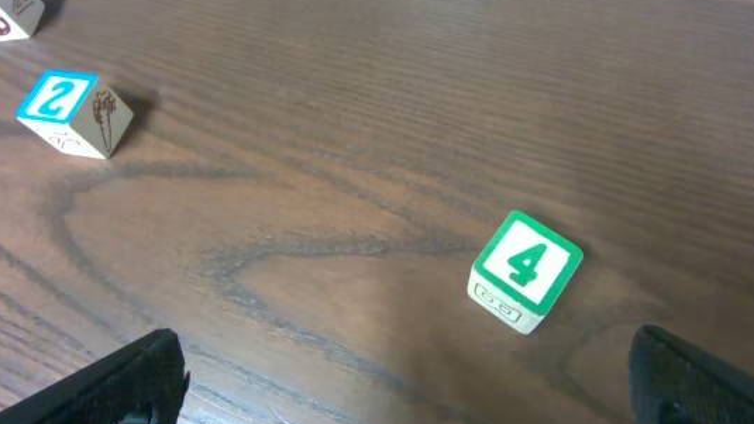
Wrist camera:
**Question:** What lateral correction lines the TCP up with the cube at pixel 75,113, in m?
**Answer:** left: 0.15 m

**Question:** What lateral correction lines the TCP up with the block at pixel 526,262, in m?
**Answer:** right: 0.04 m

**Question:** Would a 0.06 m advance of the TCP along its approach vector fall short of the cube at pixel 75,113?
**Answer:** yes

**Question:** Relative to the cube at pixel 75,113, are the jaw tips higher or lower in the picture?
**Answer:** lower

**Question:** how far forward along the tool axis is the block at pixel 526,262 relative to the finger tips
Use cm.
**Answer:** 6 cm

